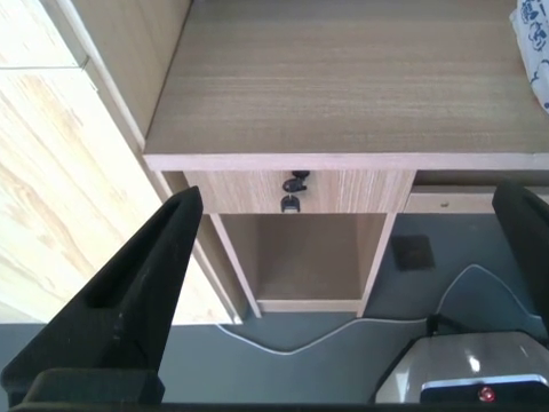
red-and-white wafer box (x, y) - not in this picture
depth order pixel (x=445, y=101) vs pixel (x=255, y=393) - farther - pixel (x=255, y=393)
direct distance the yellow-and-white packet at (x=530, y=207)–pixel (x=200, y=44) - yellow-and-white packet not found
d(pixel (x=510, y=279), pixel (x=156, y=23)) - 107.7 centimeters
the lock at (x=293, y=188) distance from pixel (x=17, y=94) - 28.5 centimeters
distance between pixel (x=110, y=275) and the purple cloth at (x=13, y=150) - purple cloth not visible
